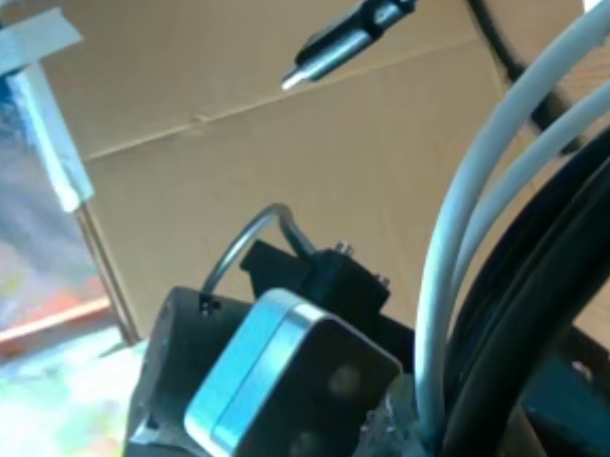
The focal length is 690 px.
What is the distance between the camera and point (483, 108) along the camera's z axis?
3.146ft

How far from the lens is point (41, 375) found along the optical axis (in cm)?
111.1

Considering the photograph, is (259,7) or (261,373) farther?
(259,7)

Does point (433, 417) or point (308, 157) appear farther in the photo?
point (308, 157)

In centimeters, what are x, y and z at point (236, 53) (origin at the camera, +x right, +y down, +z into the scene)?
(-9.0, -23.7, 94.6)

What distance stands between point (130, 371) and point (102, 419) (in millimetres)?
91

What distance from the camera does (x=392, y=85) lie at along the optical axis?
959 millimetres

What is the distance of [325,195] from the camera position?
3.234 ft

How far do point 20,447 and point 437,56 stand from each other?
33.27 inches

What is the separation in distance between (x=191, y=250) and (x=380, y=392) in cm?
83.1

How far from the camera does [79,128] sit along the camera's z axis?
0.972 meters

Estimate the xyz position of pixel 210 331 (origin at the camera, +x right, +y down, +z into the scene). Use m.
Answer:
(-0.032, 0.036, 0.260)

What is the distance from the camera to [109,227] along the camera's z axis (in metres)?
0.997

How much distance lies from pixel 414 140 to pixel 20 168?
0.551m

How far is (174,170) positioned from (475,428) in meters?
0.936

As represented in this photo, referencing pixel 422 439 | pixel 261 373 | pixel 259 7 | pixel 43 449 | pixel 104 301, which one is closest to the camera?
pixel 422 439

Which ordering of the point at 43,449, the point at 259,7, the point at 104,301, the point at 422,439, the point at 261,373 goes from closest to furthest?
the point at 422,439
the point at 261,373
the point at 259,7
the point at 104,301
the point at 43,449

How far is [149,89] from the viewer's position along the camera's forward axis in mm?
960

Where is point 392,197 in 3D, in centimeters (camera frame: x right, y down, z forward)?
(12.8, -4.5, 98.6)

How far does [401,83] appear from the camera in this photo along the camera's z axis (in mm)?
958

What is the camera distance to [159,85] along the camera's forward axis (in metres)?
0.958

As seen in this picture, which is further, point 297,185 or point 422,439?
point 297,185
